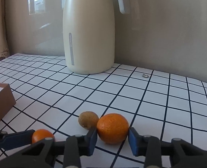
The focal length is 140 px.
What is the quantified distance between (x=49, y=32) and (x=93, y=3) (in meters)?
0.295

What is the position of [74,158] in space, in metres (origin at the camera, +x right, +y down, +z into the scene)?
(-0.016, 0.039, 0.064)

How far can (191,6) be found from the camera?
0.256 m

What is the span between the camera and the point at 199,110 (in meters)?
0.208

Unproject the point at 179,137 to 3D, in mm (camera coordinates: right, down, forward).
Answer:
(108, 74, 162)

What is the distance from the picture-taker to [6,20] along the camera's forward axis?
588mm

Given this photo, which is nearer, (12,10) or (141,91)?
(141,91)

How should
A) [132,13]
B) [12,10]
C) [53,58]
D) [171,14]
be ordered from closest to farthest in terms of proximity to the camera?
[171,14] < [132,13] < [53,58] < [12,10]

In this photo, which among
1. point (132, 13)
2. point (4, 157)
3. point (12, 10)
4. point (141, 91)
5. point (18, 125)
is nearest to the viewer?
point (4, 157)

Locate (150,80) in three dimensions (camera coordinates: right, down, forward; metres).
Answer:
(0.109, -0.009, 0.307)

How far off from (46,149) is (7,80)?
37.6 cm

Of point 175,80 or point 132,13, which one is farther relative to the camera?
point 132,13

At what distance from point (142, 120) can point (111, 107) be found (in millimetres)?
57

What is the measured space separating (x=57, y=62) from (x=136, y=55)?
0.247 meters

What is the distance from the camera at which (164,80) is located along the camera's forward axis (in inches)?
12.09

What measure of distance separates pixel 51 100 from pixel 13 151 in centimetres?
12.6

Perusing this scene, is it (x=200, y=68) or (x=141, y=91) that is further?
(x=200, y=68)

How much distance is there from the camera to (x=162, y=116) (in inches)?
8.03

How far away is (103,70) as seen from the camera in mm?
347

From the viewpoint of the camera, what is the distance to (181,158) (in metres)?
0.057

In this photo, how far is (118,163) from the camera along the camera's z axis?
5.46 inches

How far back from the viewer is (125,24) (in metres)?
0.360

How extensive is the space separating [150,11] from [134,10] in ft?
0.146
